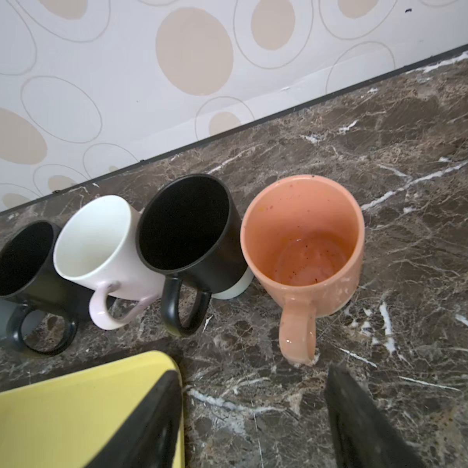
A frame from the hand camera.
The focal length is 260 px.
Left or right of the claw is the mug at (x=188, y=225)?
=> left
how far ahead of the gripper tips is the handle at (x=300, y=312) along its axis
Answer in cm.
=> 6.9 centimeters
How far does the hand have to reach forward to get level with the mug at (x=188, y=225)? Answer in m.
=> 0.179 meters
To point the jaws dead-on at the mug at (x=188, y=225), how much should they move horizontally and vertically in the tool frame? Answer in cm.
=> left: 6.4 centimeters / down: 2.7 centimeters
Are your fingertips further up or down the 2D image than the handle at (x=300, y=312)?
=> down
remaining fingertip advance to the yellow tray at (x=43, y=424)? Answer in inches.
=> 3.9 inches
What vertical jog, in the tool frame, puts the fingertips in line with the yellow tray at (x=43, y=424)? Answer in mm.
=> down: 205 millimeters
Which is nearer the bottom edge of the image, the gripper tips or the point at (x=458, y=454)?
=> the point at (x=458, y=454)
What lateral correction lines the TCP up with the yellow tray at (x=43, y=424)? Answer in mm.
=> left: 219 millimeters
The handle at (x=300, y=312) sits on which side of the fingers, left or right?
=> right
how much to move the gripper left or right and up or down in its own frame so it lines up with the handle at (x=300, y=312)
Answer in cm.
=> right: 3.2 centimeters / down: 3.5 centimeters
